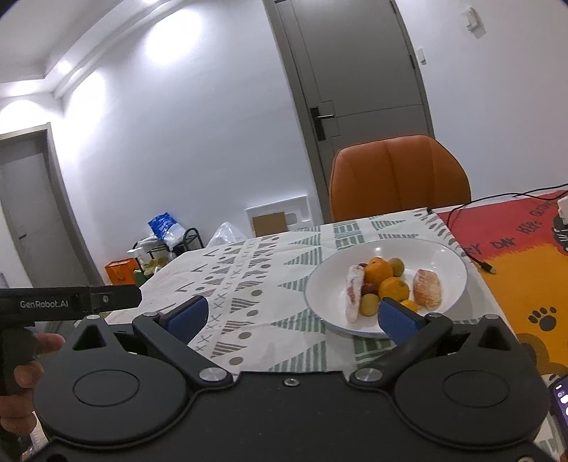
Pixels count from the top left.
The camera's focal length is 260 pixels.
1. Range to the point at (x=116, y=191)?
about 2.06 m
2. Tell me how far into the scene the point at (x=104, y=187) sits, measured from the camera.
about 2.06 m
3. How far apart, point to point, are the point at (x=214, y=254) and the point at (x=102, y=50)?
about 2.52 m
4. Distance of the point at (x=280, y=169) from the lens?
about 1.80 m
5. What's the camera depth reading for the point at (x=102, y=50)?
about 1.52 m
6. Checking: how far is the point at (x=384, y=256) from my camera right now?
about 0.38 m
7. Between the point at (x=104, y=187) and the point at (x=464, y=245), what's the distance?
about 2.72 m
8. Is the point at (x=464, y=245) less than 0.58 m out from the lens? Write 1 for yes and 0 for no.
1
